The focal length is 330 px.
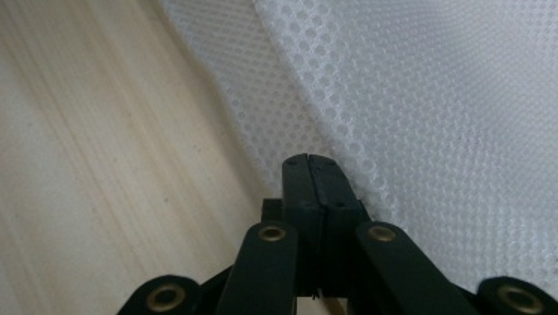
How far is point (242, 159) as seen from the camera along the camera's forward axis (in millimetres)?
122

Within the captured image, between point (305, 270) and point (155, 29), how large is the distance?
0.373 feet

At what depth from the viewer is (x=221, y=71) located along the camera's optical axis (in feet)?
0.413

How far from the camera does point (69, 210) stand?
11.0cm

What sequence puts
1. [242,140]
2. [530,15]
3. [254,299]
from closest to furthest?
[254,299]
[242,140]
[530,15]

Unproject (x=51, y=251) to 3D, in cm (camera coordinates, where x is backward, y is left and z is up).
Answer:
(-10.6, 7.5, -3.1)

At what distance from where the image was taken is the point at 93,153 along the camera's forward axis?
0.116 metres

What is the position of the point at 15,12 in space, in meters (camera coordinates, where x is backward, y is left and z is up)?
(-0.128, 0.103, 0.057)

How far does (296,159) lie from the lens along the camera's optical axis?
3.49 inches

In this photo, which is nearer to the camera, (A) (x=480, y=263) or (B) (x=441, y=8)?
(A) (x=480, y=263)

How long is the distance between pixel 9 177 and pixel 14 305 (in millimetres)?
42

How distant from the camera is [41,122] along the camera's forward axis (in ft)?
0.385

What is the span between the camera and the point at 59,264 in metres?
0.105

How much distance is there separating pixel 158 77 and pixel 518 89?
0.145 meters

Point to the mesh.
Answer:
(449, 95)

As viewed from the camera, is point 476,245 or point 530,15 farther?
point 530,15

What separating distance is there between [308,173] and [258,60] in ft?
0.151

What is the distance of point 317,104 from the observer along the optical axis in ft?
0.319
